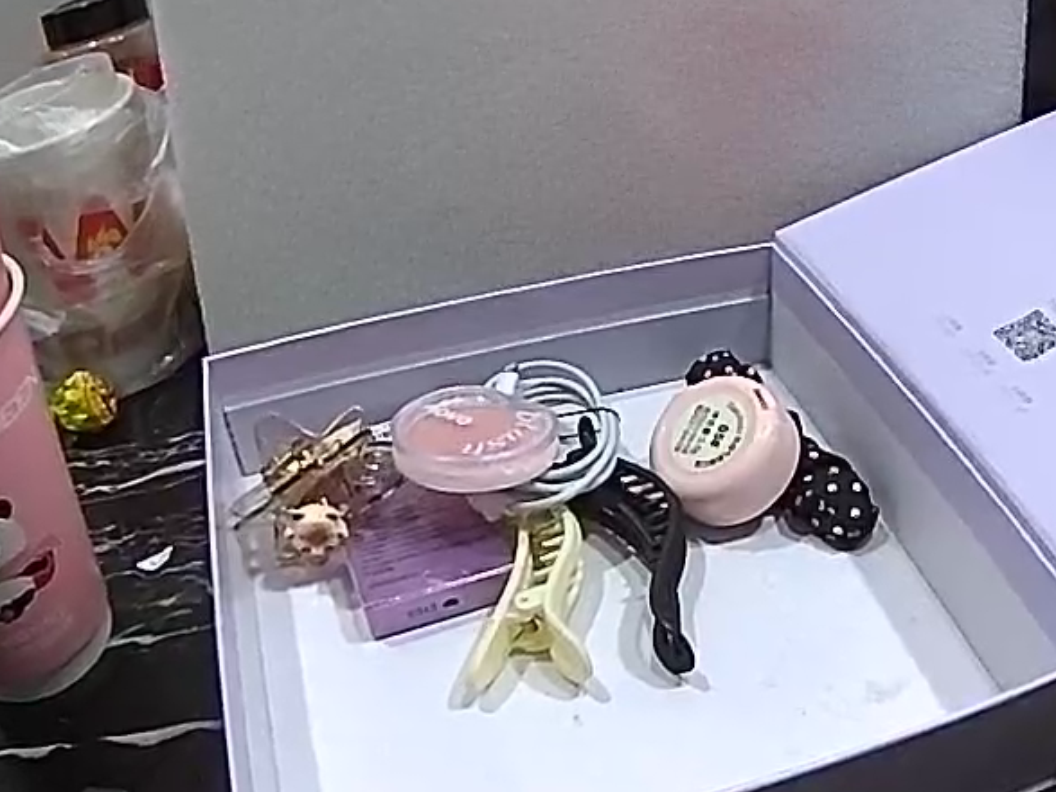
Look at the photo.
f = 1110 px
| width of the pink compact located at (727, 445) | 5 cm |
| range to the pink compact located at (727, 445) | 35 cm |
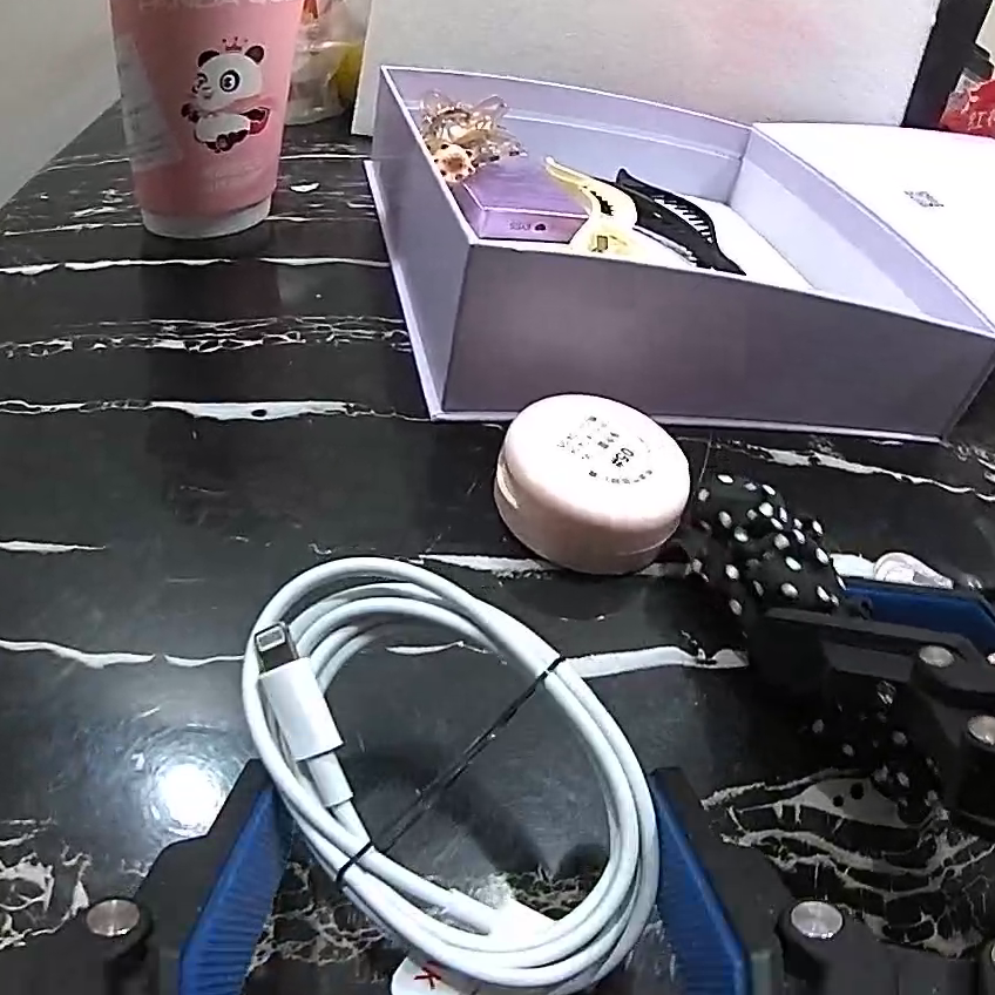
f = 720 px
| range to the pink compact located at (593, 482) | 17 cm |
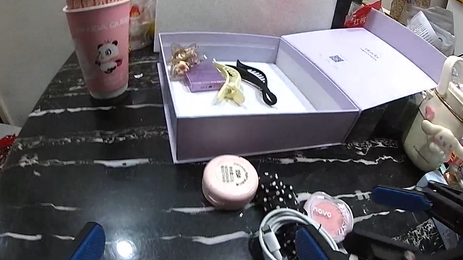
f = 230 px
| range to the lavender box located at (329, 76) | 28 cm |
